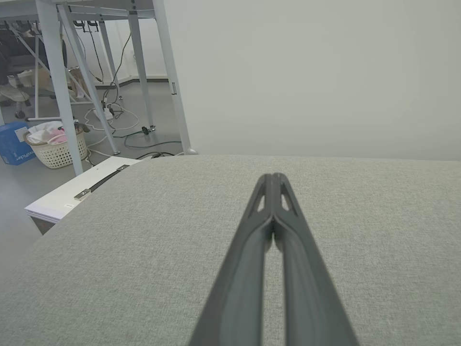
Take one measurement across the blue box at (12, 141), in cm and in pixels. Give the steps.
Physical size ≈ 23.1 cm
Opposite edges: (6, 124), (20, 164)
Size in pixels = √((20 − 6)² + (164 − 124)²) = 42 px
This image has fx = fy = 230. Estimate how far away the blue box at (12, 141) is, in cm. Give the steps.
Depth = focal length × physical size ÷ size in pixels = 230 × 23.1 ÷ 42 = 126.5 cm
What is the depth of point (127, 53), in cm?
263.4
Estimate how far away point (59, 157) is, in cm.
118.1
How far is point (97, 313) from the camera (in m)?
0.217
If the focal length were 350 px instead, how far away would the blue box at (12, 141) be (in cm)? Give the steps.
Depth = focal length × physical size ÷ size in pixels = 350 × 23.1 ÷ 42 = 192.5 cm
